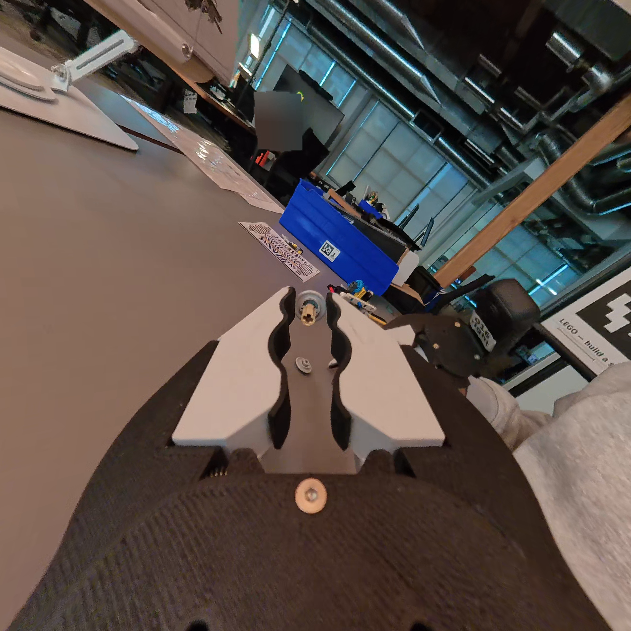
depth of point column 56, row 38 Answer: 279.9 cm
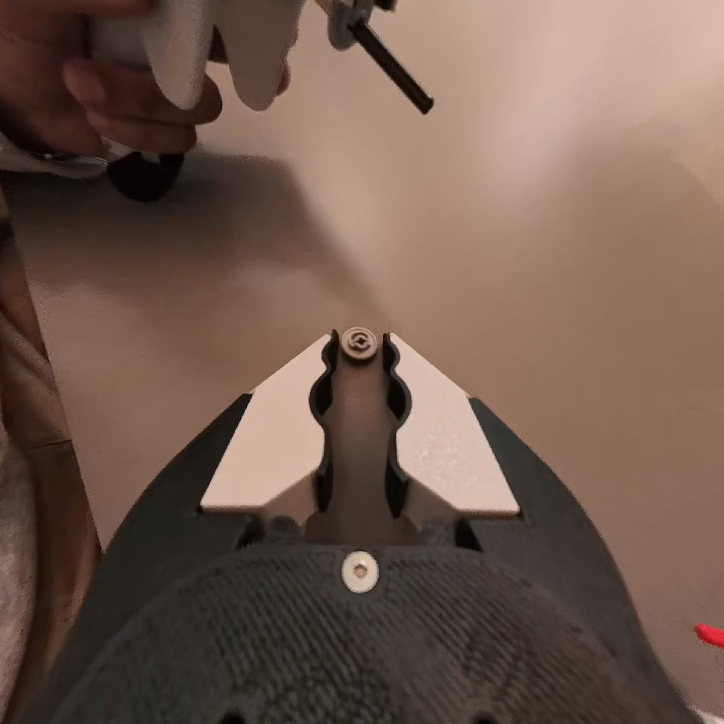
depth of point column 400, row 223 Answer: 17.7 cm
